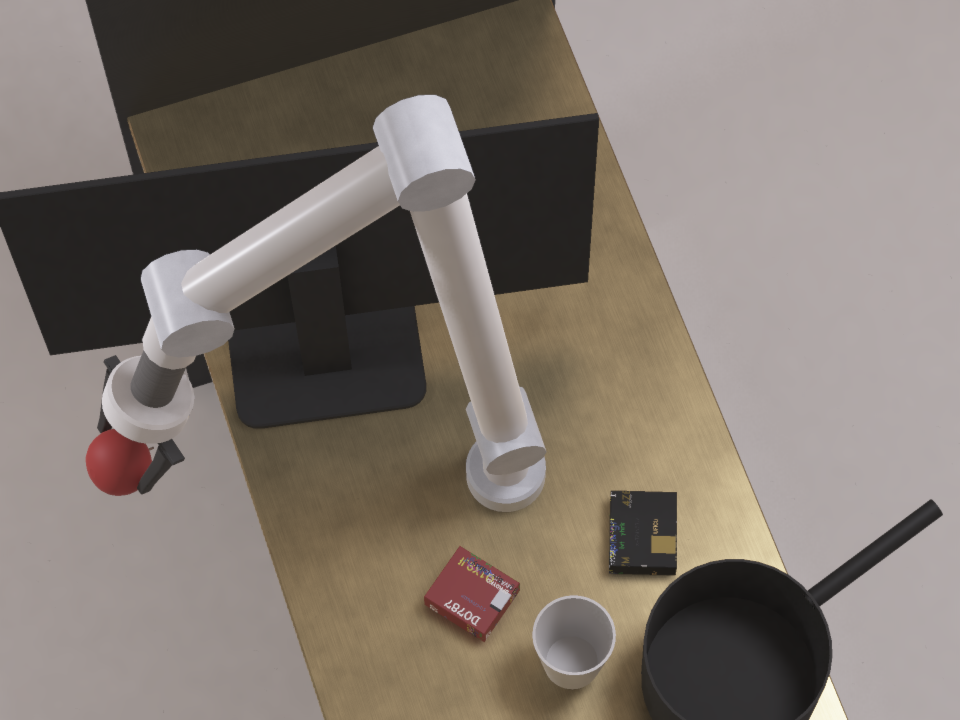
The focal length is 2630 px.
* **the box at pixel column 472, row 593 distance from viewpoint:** 9.5 ft
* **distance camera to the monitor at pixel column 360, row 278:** 9.4 ft
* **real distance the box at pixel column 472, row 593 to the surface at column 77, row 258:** 1.9 ft
